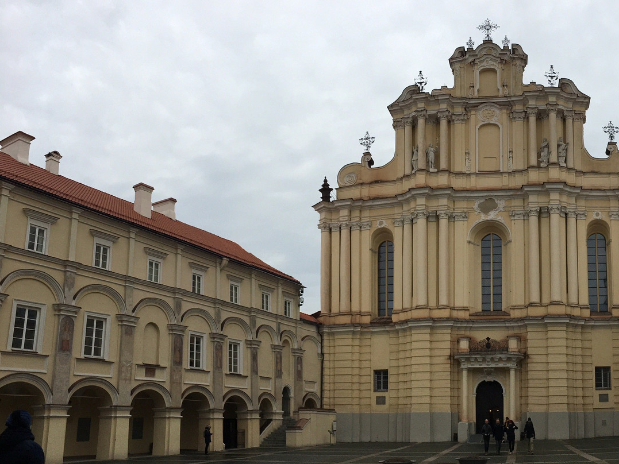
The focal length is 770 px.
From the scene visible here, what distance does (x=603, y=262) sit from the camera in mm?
45756

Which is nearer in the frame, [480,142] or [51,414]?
[51,414]

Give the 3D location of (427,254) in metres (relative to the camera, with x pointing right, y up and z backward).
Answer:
(7.04, -1.32, -45.91)

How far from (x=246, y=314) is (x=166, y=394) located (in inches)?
304

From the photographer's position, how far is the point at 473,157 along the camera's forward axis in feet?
156

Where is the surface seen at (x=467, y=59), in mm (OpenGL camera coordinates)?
(10053, 10984, -48879)

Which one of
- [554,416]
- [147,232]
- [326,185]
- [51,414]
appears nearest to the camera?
[51,414]

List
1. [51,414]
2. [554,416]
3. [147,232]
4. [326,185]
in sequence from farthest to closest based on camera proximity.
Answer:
[326,185] → [554,416] → [147,232] → [51,414]

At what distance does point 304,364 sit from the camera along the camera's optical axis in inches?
1827

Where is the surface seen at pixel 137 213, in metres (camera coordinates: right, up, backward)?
(-8.39, 0.88, -37.40)

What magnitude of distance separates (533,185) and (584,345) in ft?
31.6

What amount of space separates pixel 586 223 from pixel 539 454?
17.3m

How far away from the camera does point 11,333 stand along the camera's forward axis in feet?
91.3

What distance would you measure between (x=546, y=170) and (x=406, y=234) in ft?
29.9

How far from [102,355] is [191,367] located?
5960mm

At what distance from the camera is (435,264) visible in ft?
151

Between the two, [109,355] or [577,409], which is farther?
[577,409]

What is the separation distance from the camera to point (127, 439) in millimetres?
32372

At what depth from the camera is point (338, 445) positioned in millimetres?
43344

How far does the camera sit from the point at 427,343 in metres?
44.3

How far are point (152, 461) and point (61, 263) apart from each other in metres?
8.78

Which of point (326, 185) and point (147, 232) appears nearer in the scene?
point (147, 232)

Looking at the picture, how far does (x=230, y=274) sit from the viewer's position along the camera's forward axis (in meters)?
40.8
